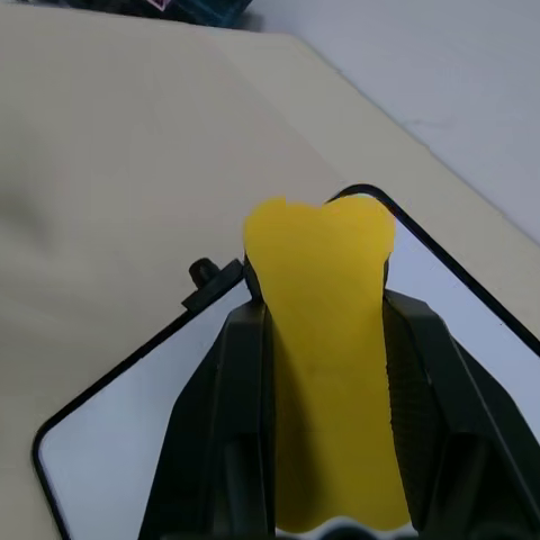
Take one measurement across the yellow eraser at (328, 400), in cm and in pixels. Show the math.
True size ≈ 6.5 cm
Edge pixels: (318, 206), (334, 517)
Size in the image = √((334 − 318)² + (517 − 206)²) = 311 px
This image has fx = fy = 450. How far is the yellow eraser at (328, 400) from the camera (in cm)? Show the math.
Distance = focal length × true size / size in the image = 450 × 6.5 / 311 = 9.4 cm
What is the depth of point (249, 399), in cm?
6.6
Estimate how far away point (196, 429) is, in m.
0.064
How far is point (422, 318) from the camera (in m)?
0.083
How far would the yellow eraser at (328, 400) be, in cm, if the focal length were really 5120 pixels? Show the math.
Distance = focal length × true size / size in the image = 5120 × 6.5 / 311 = 107.0 cm
